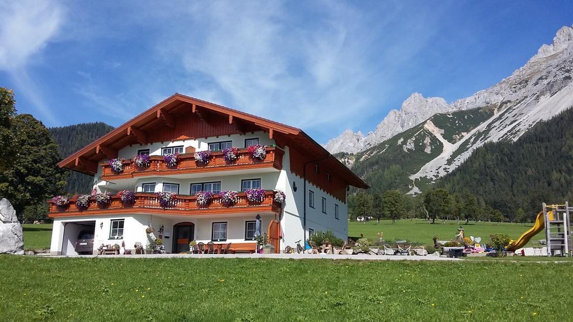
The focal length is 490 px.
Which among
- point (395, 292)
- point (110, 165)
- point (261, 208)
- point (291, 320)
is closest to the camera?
point (291, 320)

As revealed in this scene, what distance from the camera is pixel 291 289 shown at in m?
12.9

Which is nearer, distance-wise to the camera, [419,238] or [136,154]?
[136,154]

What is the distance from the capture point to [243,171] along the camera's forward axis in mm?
29656

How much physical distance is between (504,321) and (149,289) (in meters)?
8.75

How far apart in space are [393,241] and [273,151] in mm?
21115

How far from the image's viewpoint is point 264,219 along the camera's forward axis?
29031 millimetres

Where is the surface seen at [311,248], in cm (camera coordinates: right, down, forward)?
(144, 506, 2817)

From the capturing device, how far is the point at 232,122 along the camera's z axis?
29953 mm

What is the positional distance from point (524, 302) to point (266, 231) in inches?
755

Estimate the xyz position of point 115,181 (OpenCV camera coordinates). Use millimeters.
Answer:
(-11697, 1398, 33375)

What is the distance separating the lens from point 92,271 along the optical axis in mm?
16562

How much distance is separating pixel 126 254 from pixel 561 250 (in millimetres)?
23669

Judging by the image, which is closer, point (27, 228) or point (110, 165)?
point (110, 165)

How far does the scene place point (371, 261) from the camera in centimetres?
1864

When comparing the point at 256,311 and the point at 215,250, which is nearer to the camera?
the point at 256,311

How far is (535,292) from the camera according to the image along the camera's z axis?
1208cm

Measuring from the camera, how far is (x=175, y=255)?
23203mm

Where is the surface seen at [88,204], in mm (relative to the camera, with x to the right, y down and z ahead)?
(-12717, 2788, 31359)

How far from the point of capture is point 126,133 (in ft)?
109

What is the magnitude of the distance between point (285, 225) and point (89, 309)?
1787cm

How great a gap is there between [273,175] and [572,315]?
20648 millimetres

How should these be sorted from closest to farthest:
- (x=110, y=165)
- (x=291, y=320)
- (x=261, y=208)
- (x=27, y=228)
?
1. (x=291, y=320)
2. (x=261, y=208)
3. (x=110, y=165)
4. (x=27, y=228)
